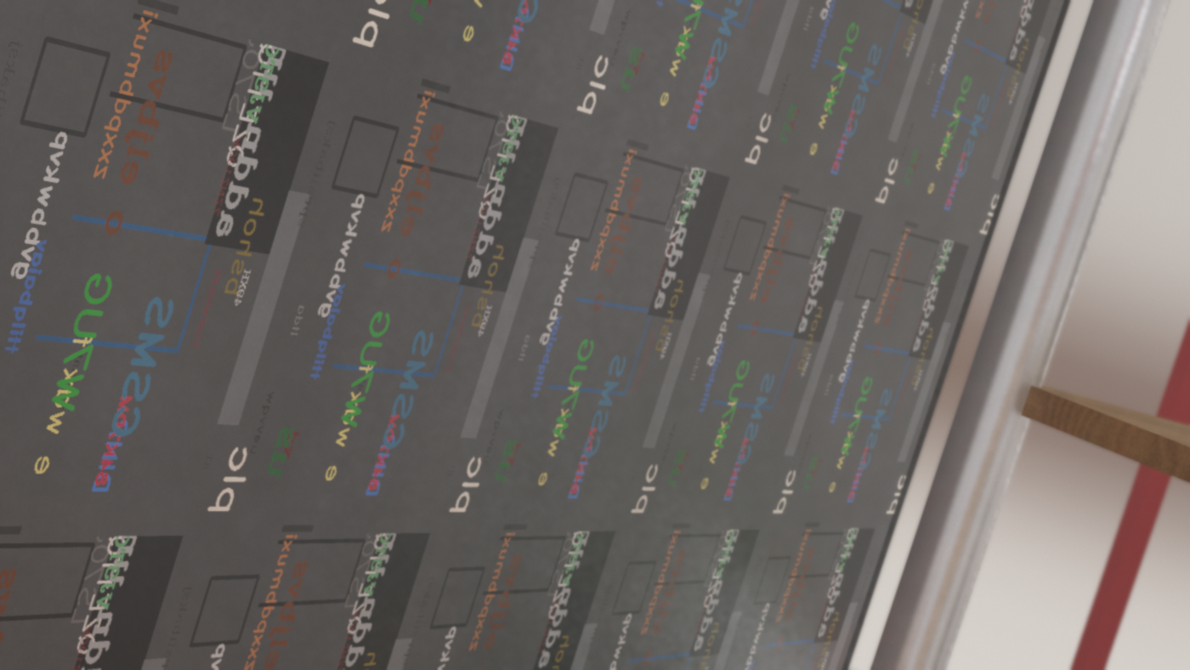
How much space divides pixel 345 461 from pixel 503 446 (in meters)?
0.075

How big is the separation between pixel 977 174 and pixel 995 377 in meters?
0.245

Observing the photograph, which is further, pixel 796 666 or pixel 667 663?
pixel 796 666

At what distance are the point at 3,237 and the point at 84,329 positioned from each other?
3.5cm

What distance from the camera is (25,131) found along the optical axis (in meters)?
0.488

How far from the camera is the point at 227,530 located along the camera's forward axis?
589 millimetres

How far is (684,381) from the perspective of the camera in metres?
0.774

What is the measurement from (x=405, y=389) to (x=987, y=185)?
36.5cm

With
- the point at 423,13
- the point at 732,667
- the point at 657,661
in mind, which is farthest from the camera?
the point at 732,667

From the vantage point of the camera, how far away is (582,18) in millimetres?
654

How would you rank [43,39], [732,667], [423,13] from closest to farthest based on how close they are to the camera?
[43,39], [423,13], [732,667]

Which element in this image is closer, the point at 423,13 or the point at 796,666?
the point at 423,13

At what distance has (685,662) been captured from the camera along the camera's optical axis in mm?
843

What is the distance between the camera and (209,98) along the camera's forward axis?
0.533 metres

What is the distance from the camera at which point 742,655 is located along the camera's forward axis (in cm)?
88.4

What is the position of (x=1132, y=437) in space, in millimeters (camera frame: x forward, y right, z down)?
(669, 135, 26)

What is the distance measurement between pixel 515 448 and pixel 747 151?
123 millimetres

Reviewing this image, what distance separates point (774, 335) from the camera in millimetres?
821

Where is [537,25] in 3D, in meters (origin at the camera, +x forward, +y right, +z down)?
(0.636, -0.014, -0.074)

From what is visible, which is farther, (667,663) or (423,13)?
(667,663)

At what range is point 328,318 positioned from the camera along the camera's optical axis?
59.7 cm

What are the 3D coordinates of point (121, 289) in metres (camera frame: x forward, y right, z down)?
(0.528, -0.094, -0.009)

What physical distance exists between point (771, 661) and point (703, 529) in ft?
0.346
